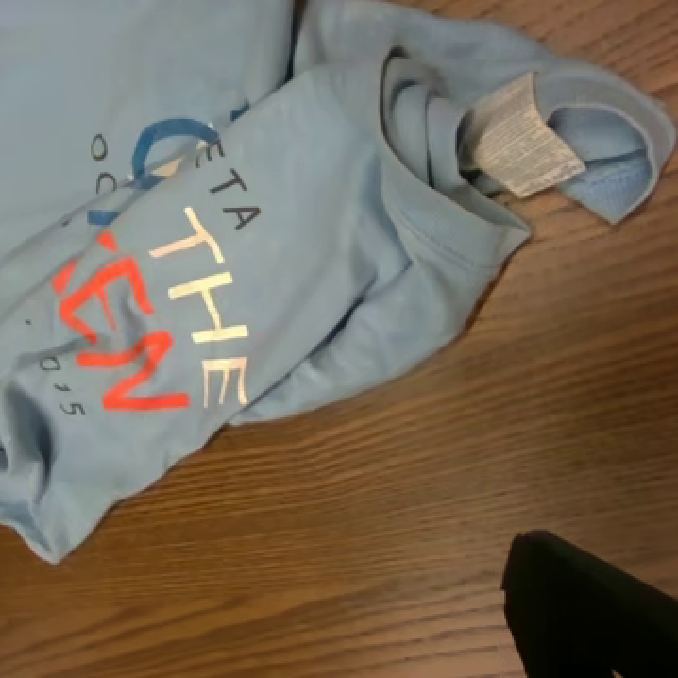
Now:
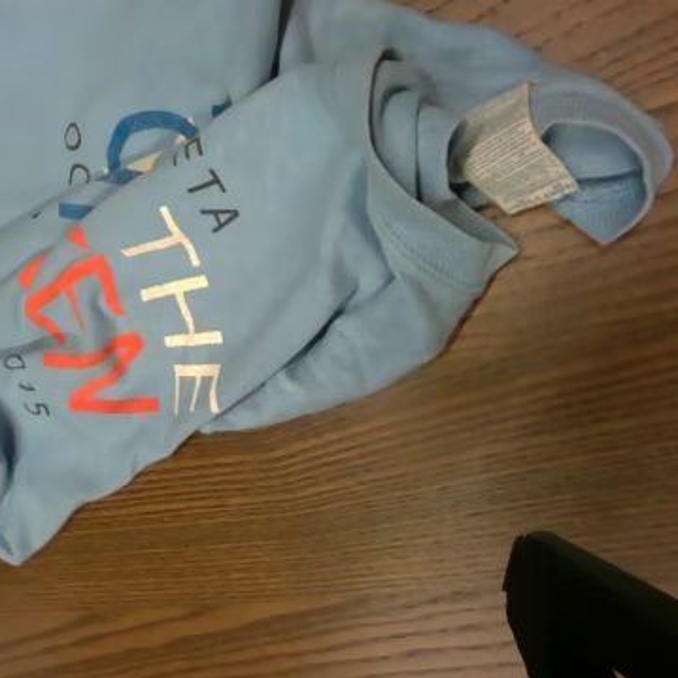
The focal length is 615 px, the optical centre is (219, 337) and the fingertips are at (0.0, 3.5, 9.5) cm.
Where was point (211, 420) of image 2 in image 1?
[239, 412]
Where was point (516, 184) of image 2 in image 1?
[525, 168]
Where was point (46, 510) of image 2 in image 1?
[82, 508]
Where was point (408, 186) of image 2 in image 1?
[421, 174]
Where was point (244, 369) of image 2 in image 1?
[270, 360]
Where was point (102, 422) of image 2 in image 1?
[135, 418]
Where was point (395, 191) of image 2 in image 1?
[409, 180]
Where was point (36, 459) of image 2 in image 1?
[72, 458]
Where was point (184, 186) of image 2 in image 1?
[206, 186]
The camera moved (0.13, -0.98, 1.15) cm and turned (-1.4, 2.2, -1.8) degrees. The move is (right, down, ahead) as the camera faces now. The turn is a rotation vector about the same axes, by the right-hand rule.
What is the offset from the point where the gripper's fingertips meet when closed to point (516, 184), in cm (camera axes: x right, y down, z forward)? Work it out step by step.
In image 1: (525, 168)
Lens distortion: small
Corrected for the turn = (525, 168) rotated by (1.4, -2.2, 1.8) degrees = (503, 164)
Disparity in y = 164 - 184 = -20 px
Pixels from centre = 164 - 337 = -173 px
Depth = (focal length * move down - pixels from centre * move ahead) / disparity = (615 * (-0.98) - (-173) * 1.15) / (-20) = (-602.7 - (-198.95)) / (-20) = -403.75 / (-20) = 20.2 cm
Right of the camera = (x - centre x) * depth / focal length = (516 - 219) * 20.2 / 615 = 9.8 cm
Down from the camera = (y - centre y) * depth / focal length = (184 - 337) * 20.2 / 615 = -5.0 cm
Offset = (right, down, depth) - fingertips = (9.8, -5.0, 20.2) - (0.0, 3.5, 9.5) = (9.8, -8.5, 10.7) cm
Between the fingers? no
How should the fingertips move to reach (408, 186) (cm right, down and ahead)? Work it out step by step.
In image 1: (421, 174)
Lens distortion: small
Corrected for the turn = (421, 174) rotated by (1.4, -2.2, 1.8) degrees = (402, 166)
Disparity in y = 166 - 186 = -20 px
Pixels from centre = 166 - 337 = -171 px
Depth = (focal length * move down - pixels from centre * move ahead) / disparity = (615 * (-0.98) - (-171) * 1.15) / (-20) = (-602.7 - (-196.65)) / (-20) = -406.05 / (-20) = 20.3 cm
Right of the camera = (x - centre x) * depth / focal length = (408 - 219) * 20.3 / 615 = 6.2 cm
Down from the camera = (y - centre y) * depth / focal length = (186 - 337) * 20.3 / 615 = -5.0 cm
Offset = (right, down, depth) - fingertips = (6.2, -5.0, 20.3) - (0.0, 3.5, 9.5) = (6.2, -8.5, 10.8) cm
Between the fingers? no
